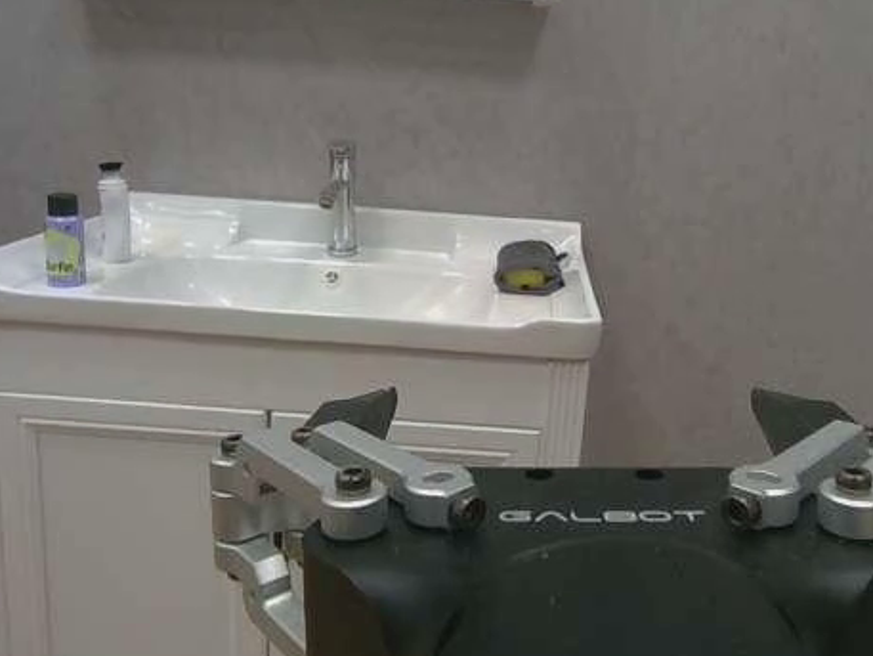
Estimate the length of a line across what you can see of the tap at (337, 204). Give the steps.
Real size ≈ 19.3 cm
Endpoints: (335, 142), (340, 257)
Apparent size = √((340 - 335)² + (257 - 142)²) = 115 px
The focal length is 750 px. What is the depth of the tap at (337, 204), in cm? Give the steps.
Depth = focal length × real size / apparent size = 750 × 19.3 / 115 = 125.9 cm
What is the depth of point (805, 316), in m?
1.38
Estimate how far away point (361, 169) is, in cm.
130.6
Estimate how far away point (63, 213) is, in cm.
96.1
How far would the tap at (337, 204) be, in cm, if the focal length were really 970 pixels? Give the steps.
Depth = focal length × real size / apparent size = 970 × 19.3 / 115 = 162.8 cm
